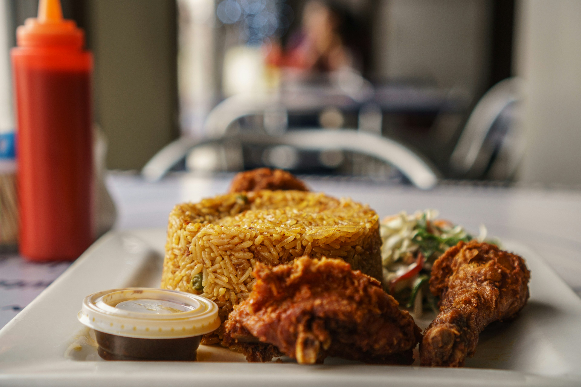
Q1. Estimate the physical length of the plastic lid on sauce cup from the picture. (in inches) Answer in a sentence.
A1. End to end, the plastic lid on sauce cup spans about 2.6 in.

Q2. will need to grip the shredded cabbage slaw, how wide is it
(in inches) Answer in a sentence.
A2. The real-world width of the shredded cabbage slaw is close to 2.7 in.

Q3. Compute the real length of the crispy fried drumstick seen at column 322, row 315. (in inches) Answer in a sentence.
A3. Measured along its longest side, the crispy fried drumstick seen at column 322, row 315 is about 3.3 in.

